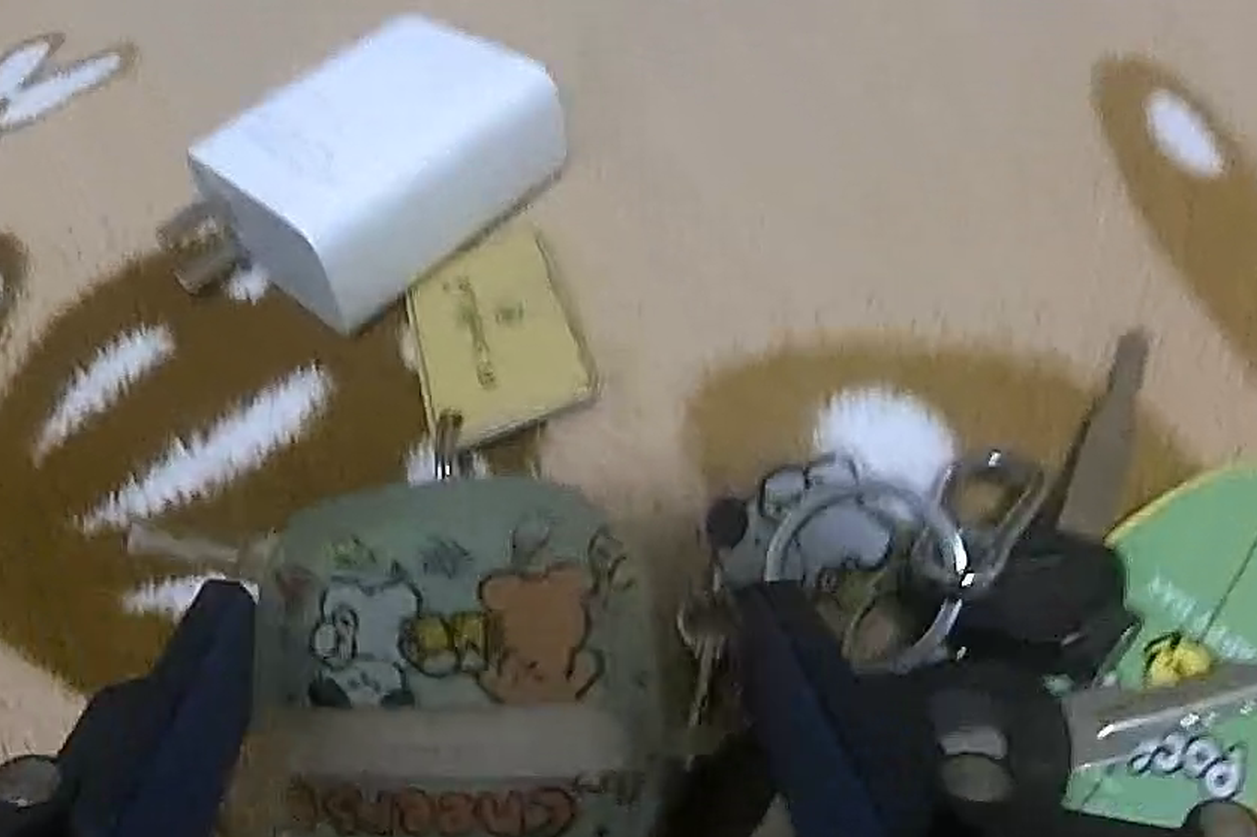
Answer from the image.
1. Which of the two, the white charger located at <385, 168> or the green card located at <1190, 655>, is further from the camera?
the white charger
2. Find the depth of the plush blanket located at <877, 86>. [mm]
roughly 199mm
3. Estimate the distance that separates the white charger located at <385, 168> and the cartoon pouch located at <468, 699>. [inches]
roughly 3.9in
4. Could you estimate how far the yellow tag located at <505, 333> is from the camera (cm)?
roughly 16.9cm
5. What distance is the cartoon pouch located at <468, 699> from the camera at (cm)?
roughly 10.4cm
